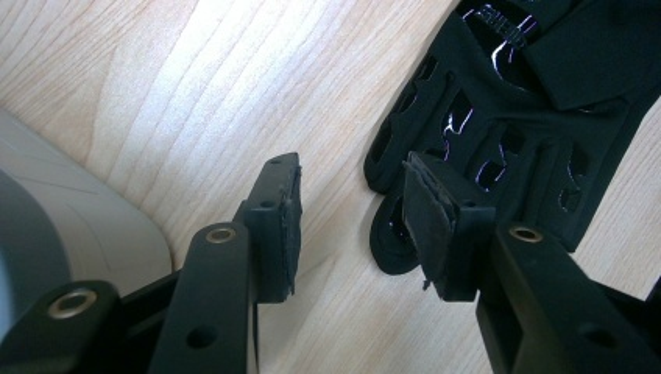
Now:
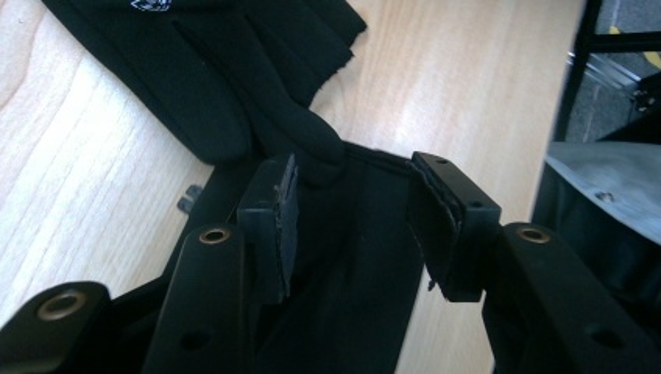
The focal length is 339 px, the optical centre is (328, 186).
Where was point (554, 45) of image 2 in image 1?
out of view
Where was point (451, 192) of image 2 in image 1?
on the gripper
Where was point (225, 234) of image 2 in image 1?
on the gripper
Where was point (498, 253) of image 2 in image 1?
on the gripper
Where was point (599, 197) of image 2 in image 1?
out of view
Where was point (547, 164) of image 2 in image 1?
out of view
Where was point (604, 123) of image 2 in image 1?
out of view
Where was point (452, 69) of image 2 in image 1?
out of view
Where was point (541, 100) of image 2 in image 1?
out of view
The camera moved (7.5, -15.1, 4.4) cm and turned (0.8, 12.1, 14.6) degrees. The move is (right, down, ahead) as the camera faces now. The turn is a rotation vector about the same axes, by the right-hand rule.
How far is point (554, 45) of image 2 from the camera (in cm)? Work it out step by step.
In image 1: out of view, so can't triangulate
Depth ≈ 18.9 cm
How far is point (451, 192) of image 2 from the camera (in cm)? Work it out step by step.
In image 1: it moves with the camera, so can't triangulate
Depth ≈ 8.2 cm
